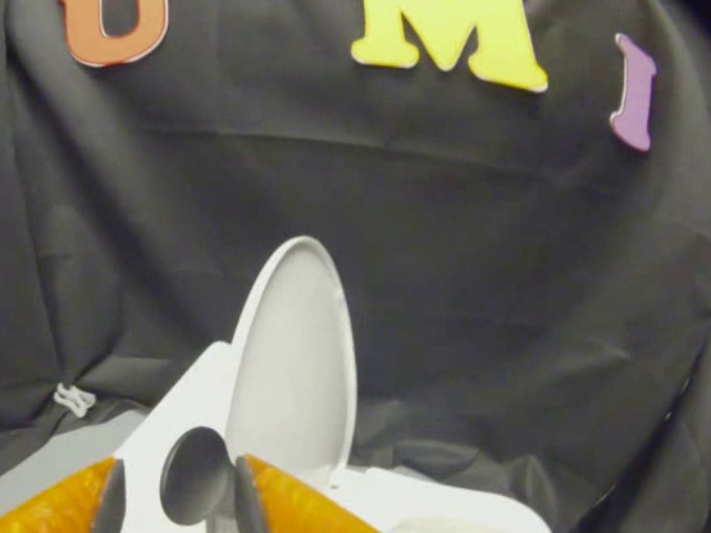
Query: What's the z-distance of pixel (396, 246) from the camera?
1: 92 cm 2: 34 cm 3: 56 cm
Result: 1
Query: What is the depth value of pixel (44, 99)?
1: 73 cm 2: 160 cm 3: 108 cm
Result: 1
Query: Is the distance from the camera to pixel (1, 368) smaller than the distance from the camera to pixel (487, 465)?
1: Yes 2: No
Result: 1
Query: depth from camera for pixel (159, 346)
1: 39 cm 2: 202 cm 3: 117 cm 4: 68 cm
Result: 3
